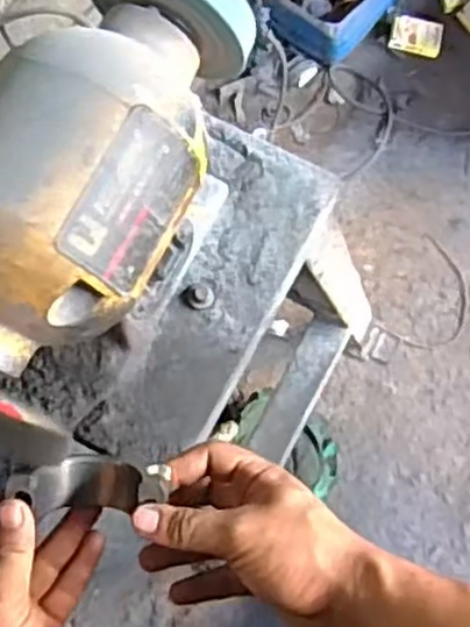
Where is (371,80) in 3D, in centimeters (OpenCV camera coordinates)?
(24.1, -41.4, 144.9)

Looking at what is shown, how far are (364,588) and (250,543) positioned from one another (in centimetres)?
6.0

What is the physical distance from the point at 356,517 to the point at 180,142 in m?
1.00

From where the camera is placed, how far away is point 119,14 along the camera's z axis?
0.47 metres

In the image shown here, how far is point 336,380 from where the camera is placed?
54.01 inches

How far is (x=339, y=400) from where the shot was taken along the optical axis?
1.36m

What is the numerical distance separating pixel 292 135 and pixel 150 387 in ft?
3.17

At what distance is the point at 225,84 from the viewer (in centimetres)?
147.0

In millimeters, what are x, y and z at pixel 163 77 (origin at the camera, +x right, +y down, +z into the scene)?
(-40, -131, 449)

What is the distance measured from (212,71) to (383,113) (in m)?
0.99

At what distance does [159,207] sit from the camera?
1.486 feet

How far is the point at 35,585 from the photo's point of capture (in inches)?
19.11

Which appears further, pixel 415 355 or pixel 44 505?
pixel 415 355

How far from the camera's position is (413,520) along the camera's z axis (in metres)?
1.32

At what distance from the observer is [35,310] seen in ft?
1.41

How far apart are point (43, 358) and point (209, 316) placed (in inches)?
4.66

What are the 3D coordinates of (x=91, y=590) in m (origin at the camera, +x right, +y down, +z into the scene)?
(-0.224, 0.426, 1.308)

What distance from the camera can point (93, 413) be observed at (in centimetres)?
56.5

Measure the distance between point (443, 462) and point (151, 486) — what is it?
3.173ft
